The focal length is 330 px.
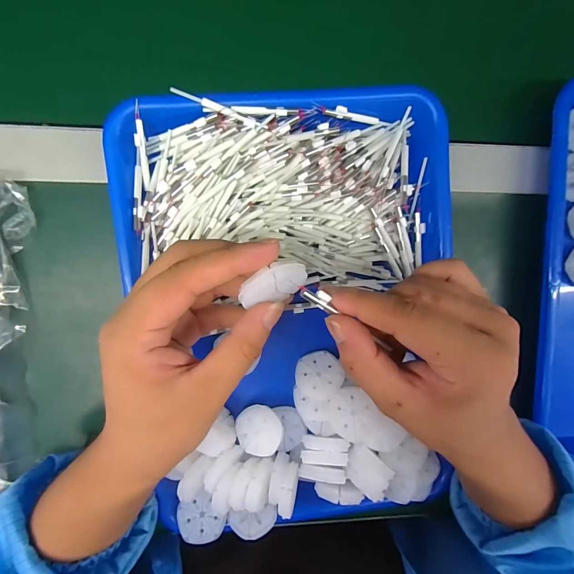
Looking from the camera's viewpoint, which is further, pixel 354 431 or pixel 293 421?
pixel 293 421

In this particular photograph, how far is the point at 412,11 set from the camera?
0.650 metres

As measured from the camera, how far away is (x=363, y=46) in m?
0.709

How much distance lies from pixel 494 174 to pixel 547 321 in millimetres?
132

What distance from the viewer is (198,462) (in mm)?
251

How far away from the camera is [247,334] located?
0.174 meters

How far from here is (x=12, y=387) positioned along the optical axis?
10.55 inches

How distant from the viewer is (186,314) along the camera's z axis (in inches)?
8.25

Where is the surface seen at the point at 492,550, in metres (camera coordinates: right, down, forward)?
(0.145, 0.186, 0.236)

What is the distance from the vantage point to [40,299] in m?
0.269

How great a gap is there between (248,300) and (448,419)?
0.410 feet

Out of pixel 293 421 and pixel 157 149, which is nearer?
pixel 157 149

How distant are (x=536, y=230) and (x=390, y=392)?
0.751ft

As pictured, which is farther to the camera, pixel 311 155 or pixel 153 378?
pixel 311 155

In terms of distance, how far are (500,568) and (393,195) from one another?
0.940ft

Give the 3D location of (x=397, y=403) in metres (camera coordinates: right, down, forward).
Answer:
(0.060, 0.064, 0.182)

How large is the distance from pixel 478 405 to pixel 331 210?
0.164m

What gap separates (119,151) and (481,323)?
0.831 feet

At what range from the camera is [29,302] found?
0.865 feet

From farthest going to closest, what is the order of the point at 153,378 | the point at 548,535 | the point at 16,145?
the point at 16,145, the point at 548,535, the point at 153,378

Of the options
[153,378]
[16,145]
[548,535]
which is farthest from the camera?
[16,145]

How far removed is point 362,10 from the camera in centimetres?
67.3

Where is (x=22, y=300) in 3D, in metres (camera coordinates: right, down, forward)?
(-0.207, 0.011, 0.262)
